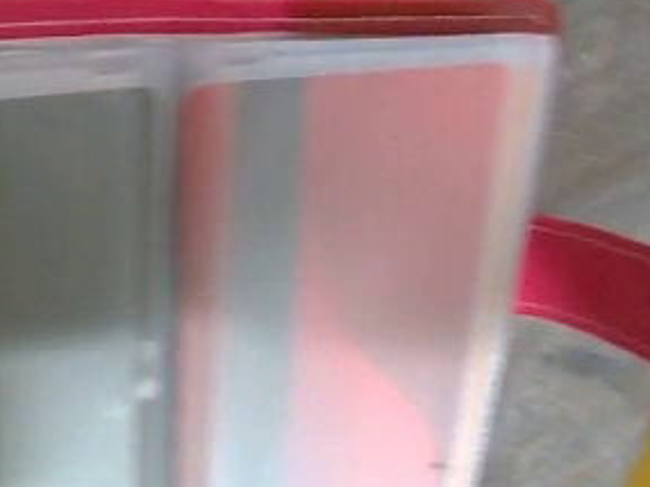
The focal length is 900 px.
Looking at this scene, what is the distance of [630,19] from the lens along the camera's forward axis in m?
0.187

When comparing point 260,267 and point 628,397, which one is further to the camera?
point 628,397

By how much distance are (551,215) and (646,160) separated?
3.8cm

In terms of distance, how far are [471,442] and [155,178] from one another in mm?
89

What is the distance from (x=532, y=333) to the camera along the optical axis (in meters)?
0.198

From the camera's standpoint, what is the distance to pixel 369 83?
12.1cm

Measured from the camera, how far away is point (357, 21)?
0.423ft

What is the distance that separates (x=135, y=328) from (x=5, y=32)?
3.8 centimetres

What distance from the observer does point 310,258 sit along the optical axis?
0.125 metres

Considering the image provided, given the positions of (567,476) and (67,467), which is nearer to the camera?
(67,467)

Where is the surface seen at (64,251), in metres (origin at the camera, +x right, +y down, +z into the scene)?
(-0.029, 0.001, 0.098)

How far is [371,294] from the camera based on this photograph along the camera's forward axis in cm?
13.6

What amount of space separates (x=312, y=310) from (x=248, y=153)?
28 millimetres

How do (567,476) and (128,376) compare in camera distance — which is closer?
(128,376)

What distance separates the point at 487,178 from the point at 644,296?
46 millimetres

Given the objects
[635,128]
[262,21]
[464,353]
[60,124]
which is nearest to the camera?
[60,124]

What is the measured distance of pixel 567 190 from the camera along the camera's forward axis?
0.190 meters

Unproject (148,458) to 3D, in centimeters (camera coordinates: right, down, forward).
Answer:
(-2.3, 2.8, 11.6)

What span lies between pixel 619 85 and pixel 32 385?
140mm

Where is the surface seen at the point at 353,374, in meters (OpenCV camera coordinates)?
(0.004, 0.020, 0.139)

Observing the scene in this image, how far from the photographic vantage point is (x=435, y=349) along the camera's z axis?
0.149 m

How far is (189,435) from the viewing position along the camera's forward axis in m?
0.120

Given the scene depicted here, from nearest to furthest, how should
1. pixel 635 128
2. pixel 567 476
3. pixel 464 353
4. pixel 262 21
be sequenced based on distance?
pixel 262 21 < pixel 464 353 < pixel 635 128 < pixel 567 476
